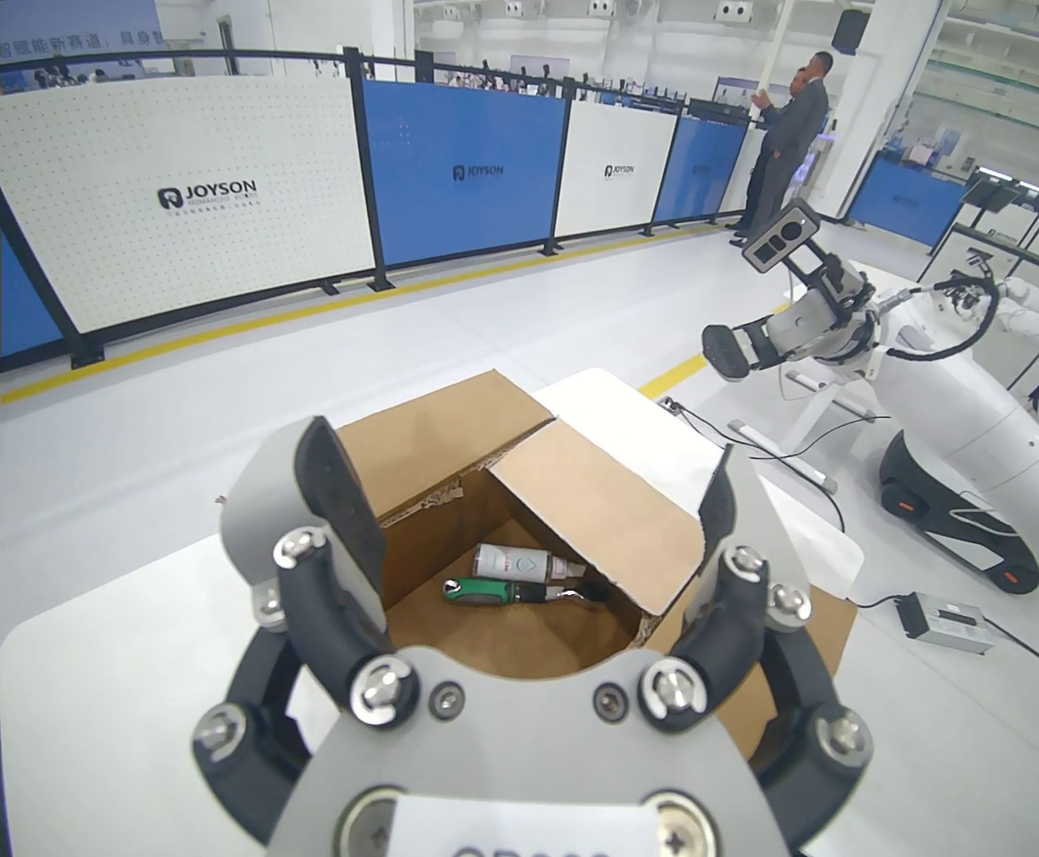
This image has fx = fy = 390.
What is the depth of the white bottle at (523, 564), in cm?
48.5
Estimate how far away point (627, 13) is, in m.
4.835
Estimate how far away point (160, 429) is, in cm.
143.3
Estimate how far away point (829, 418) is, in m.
1.910
